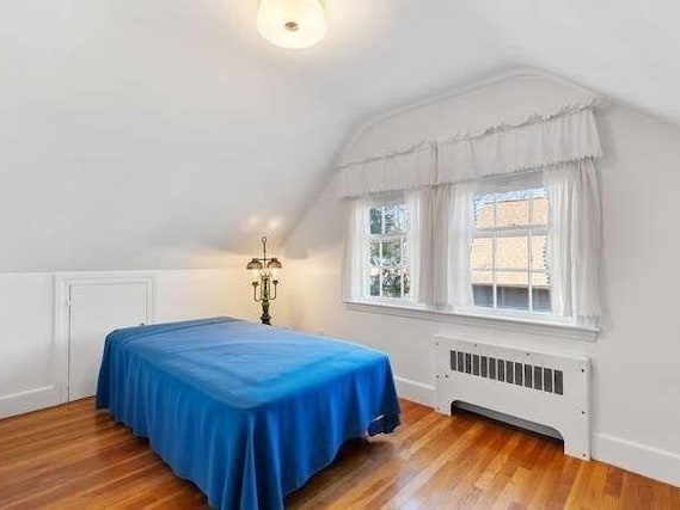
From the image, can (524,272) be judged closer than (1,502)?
No

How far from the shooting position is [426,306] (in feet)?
9.69

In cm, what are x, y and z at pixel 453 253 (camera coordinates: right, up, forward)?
(87, 1, 281)

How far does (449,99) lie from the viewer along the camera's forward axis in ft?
9.31

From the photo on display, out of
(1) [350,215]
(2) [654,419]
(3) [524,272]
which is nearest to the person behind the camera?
(2) [654,419]

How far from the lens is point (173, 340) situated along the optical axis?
251cm

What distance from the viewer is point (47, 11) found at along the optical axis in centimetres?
170

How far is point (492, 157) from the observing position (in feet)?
8.39

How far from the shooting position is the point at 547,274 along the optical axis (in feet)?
8.06

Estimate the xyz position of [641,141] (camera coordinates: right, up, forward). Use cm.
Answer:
(170, 64, 208)

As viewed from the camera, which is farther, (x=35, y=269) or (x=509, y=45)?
(x=35, y=269)

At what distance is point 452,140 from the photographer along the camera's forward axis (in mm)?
2774

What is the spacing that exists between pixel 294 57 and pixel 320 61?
172 millimetres

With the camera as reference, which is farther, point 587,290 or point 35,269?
point 35,269

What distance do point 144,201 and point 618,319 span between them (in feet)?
11.0

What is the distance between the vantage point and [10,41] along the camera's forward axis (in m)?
1.74

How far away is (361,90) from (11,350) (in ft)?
10.9

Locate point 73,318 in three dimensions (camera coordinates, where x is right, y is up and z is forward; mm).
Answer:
(-2232, -530, 2998)

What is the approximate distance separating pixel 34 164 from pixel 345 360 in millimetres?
2275

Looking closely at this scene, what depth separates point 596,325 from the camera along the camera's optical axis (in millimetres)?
2199

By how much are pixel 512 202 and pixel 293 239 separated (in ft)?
7.89

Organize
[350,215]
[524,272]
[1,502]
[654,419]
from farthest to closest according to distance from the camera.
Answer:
[350,215] → [524,272] → [654,419] → [1,502]

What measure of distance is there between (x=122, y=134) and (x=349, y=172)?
1.89 meters
